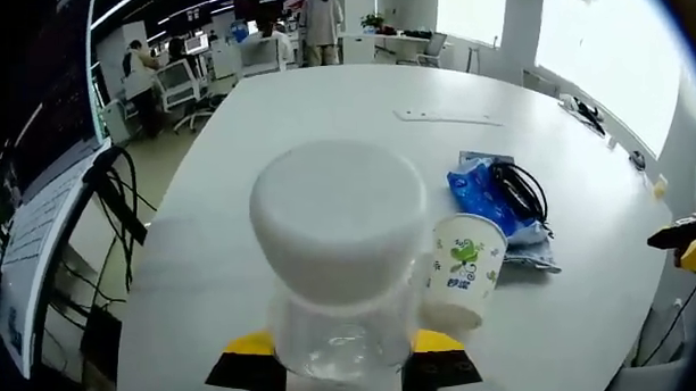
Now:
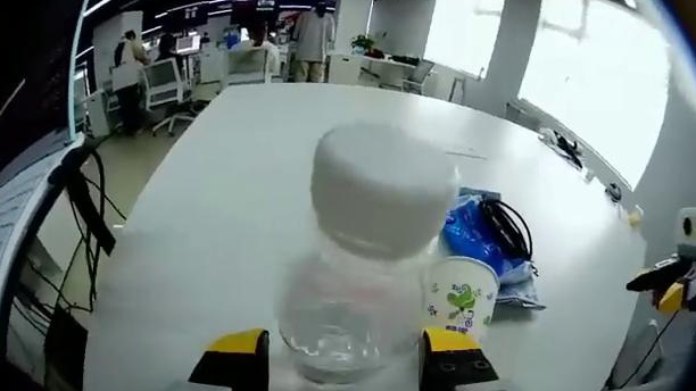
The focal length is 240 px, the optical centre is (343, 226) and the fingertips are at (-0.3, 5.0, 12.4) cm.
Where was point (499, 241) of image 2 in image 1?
[512, 203]
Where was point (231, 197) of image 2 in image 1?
[254, 180]
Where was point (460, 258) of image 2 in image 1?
[464, 215]
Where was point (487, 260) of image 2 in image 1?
[495, 219]
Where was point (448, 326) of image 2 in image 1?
[450, 280]
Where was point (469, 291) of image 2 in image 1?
[471, 245]
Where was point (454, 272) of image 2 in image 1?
[458, 228]
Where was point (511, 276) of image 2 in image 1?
[522, 236]
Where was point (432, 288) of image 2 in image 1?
[437, 245]
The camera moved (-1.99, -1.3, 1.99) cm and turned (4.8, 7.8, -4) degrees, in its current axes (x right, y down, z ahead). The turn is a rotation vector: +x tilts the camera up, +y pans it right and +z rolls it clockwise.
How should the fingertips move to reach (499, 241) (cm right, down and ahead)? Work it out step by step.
Same point in image 1: (512, 203)
Lens distortion: too large to triangulate
Depth by eye ~ 24.6 cm
Right of the camera ~ 18.9 cm
Down from the camera ~ 1.8 cm
Offset = (right, down, depth) - fingertips = (18.9, 1.8, 24.6) - (-0.3, 5.0, 12.4) = (19.2, -3.2, 12.2) cm
Is that point where the fingertips would close? no
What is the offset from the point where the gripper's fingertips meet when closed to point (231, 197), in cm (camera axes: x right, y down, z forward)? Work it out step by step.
Same point in image 1: (254, 180)
Lens distortion: too large to triangulate
Depth by eye ~ 29.6 cm
Right of the camera ~ -15.1 cm
Down from the camera ~ -3.9 cm
Offset = (right, down, depth) - fingertips = (-15.1, -3.9, 29.6) - (-0.3, 5.0, 12.4) = (-14.8, -8.9, 17.2) cm
Is that point where the fingertips would close? no
